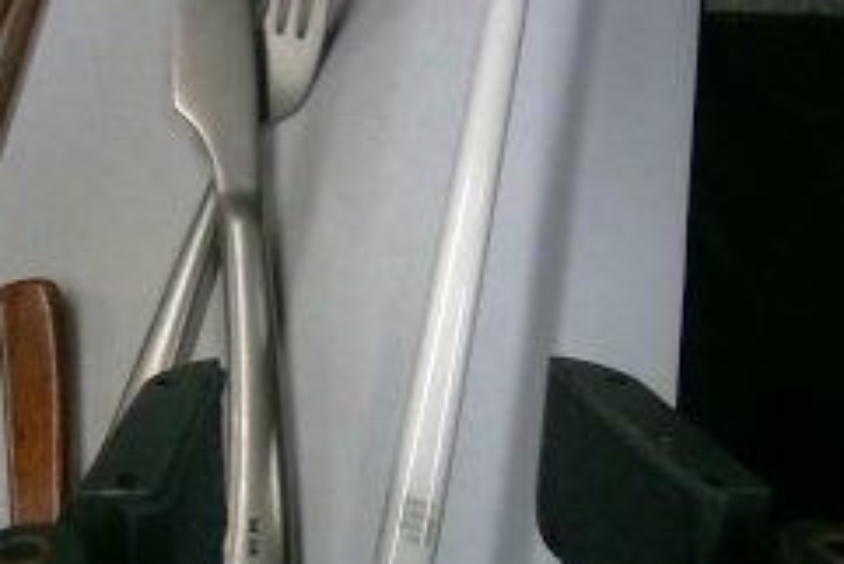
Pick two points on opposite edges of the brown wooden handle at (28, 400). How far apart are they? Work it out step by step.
Real size ~ 1.4 cm
Opposite edges: (5, 402), (68, 398)
Size in the image = sqrt((68 - 5)**2 + (402 - 398)**2) = 63 px
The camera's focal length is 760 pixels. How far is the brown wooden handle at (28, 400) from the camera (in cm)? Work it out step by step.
Distance from the camera = focal length * real size / size in the image = 760 * 1.4 / 63 = 16.9 cm
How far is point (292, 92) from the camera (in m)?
0.19
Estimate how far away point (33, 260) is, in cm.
18.8
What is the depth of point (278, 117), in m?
0.19
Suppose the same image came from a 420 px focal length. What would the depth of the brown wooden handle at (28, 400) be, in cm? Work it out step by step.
Distance from the camera = focal length * real size / size in the image = 420 * 1.4 / 63 = 9.3 cm
